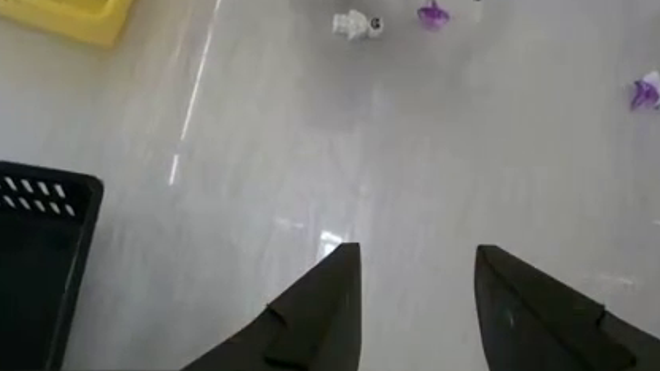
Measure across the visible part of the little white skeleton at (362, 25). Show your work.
Physical size ≈ 3.4 cm
Edge pixels: (333, 25), (381, 25)
Size in the image = 381 − 333 = 48 px
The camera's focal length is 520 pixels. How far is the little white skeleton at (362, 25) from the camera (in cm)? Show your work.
Distance from the camera = focal length × physical size ÷ size in the image = 520 × 3.4 ÷ 48 = 36.8 cm
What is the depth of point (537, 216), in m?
0.360
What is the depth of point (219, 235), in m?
0.296
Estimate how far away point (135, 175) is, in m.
0.291
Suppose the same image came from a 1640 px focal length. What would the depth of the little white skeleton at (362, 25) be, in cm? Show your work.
Distance from the camera = focal length × physical size ÷ size in the image = 1640 × 3.4 ÷ 48 = 116.2 cm
